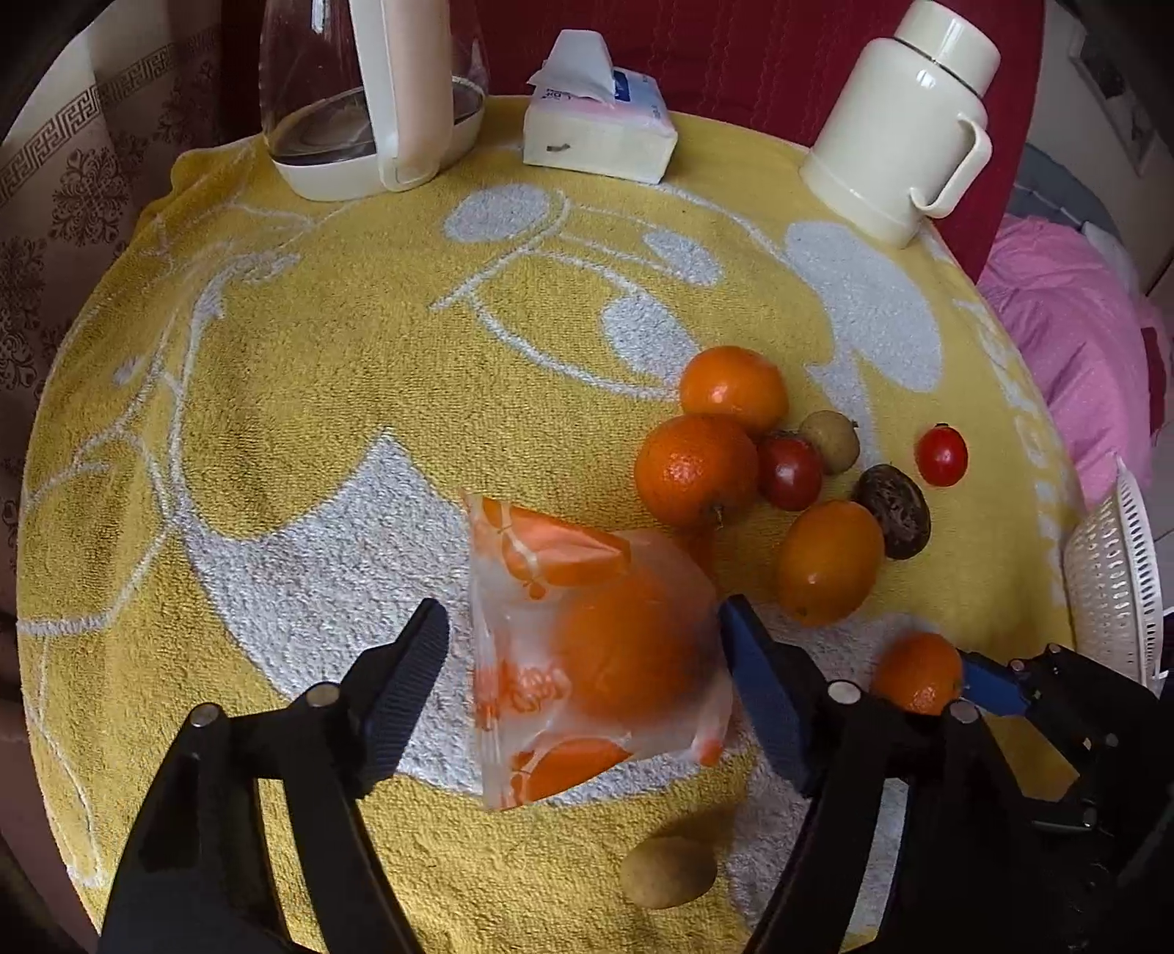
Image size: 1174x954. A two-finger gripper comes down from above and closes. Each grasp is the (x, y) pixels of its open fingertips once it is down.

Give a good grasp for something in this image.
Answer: [[770, 666], [843, 496]]

